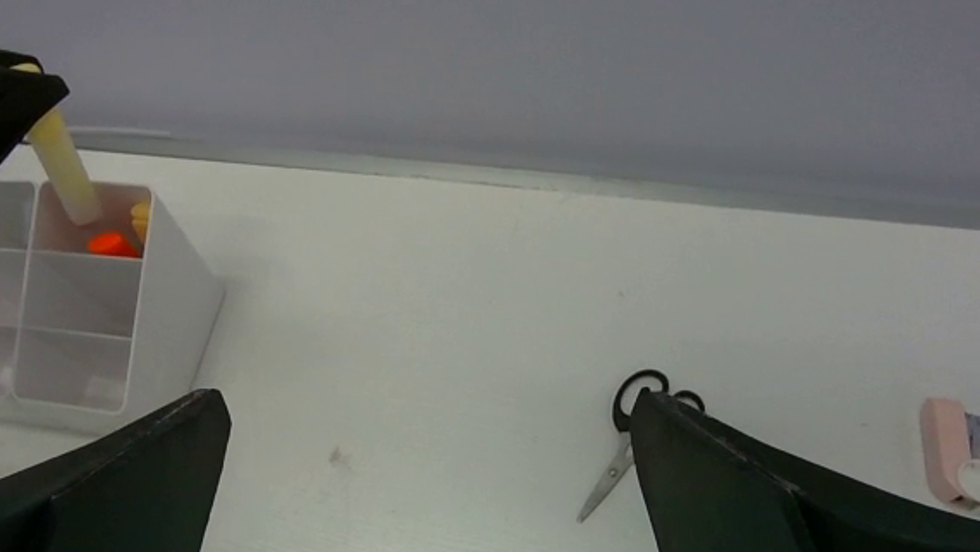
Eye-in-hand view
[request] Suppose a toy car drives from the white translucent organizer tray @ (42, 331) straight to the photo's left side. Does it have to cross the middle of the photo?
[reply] no
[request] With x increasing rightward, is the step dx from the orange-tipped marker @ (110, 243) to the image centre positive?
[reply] yes
